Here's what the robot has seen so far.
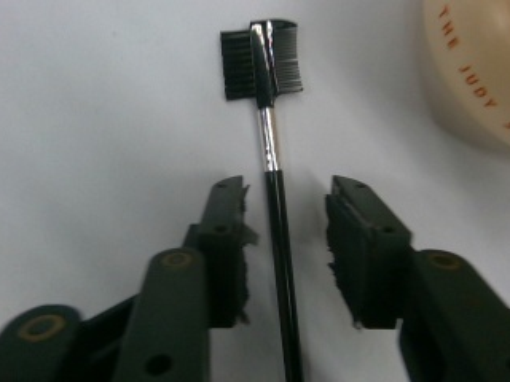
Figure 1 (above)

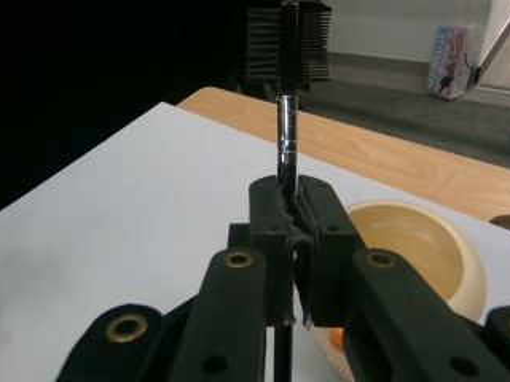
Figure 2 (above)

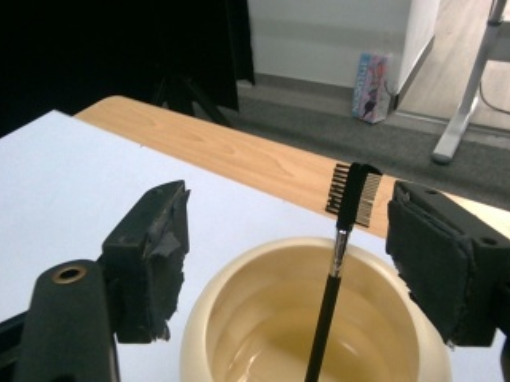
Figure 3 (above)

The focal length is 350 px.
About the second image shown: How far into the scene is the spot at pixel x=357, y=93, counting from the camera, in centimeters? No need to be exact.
161
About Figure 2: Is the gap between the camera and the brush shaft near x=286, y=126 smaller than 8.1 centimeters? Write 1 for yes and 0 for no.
0
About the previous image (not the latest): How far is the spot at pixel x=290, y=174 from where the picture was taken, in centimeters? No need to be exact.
11
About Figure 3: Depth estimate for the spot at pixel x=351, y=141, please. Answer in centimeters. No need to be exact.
142
